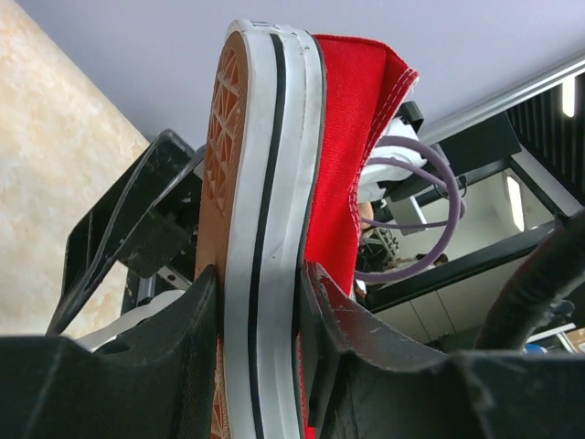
**Which of the spot at pixel (53, 159) or the spot at pixel (305, 61) is the shorter distance from the camera?**
the spot at pixel (305, 61)

**Range to the spot at pixel (305, 21)?**
26.7 inches

**Work out how far the spot at pixel (305, 61) is from the spot at pixel (53, 159).**
18.2 inches

**Checking: how far is the spot at pixel (65, 108) from my camera right now?**
21.0 inches

**From where the camera sits, does the spot at pixel (218, 154) lie nearer than the spot at pixel (157, 17)?**
yes

**From where this photo was taken, how far away is the spot at pixel (249, 238)?**
4.8 inches

**I'd like to know the distance between the spot at pixel (65, 108) and the spot at pixel (305, 21).**
16.3 inches

